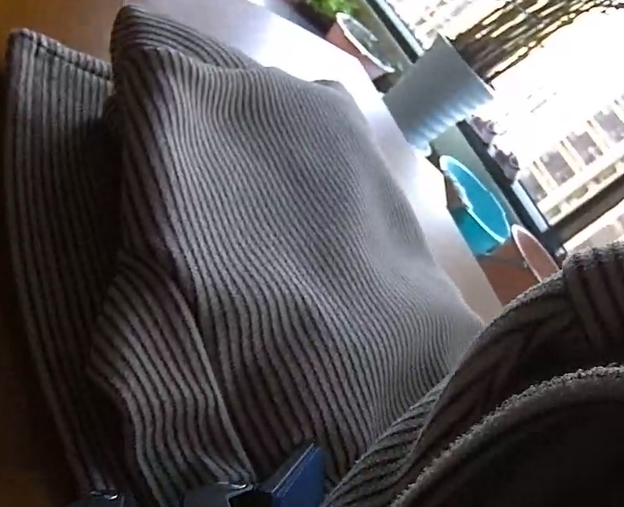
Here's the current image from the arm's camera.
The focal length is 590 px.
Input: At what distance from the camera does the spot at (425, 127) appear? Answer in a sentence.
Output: The distance between the lens and the spot at (425, 127) is 2046 millimeters.
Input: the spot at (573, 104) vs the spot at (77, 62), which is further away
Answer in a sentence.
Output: Given the spot at (573, 104) and the spot at (77, 62), the farther one from the lens is the spot at (573, 104).
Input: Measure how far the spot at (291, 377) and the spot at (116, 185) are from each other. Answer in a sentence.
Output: Measured point to point, the spot at (291, 377) and the spot at (116, 185) are 84 millimeters apart.
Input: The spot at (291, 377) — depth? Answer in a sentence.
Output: From the lens, the spot at (291, 377) is about 156 millimeters away.
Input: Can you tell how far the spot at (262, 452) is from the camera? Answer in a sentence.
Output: The spot at (262, 452) has a depth from the camera of 144 millimeters.
